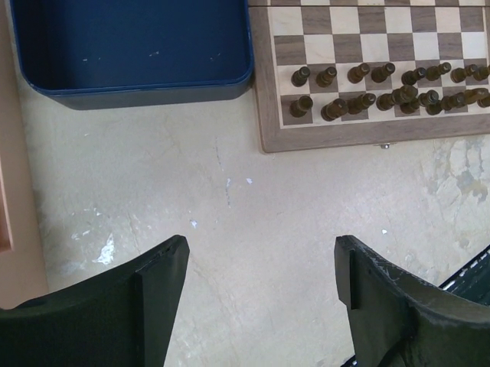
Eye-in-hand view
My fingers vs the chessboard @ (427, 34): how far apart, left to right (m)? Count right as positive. +0.167
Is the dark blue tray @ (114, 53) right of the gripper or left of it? left
